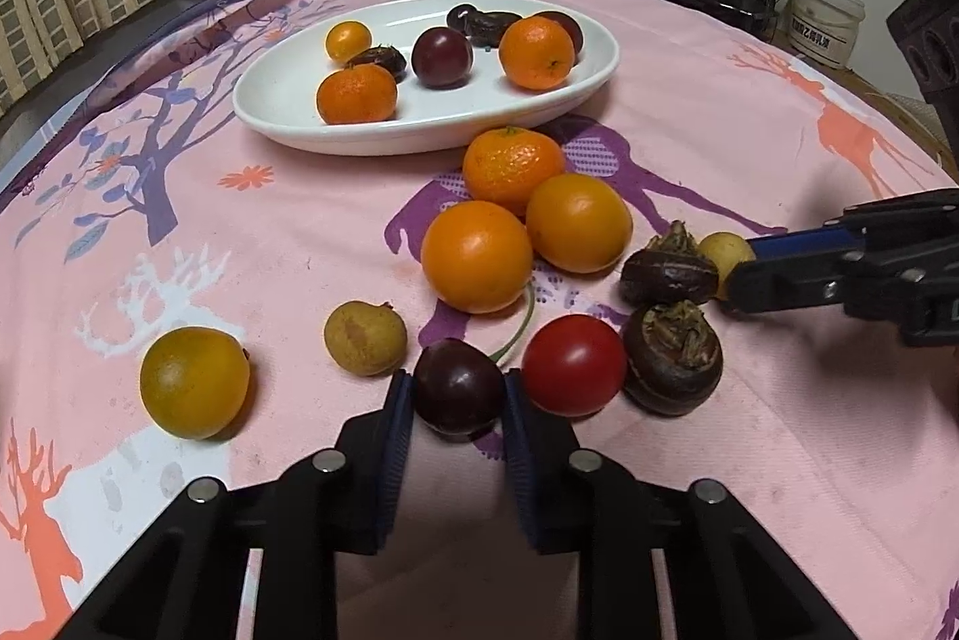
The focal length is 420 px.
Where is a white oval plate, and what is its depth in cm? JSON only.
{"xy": [433, 136], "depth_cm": 17.3}
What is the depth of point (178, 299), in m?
0.164
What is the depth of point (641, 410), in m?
0.118
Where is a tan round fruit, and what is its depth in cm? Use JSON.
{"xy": [363, 338], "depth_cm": 12.4}
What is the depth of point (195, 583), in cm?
4.2
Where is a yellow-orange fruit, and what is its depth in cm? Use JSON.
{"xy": [193, 382], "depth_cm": 10.8}
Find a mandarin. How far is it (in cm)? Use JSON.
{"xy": [511, 167], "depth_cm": 15.7}
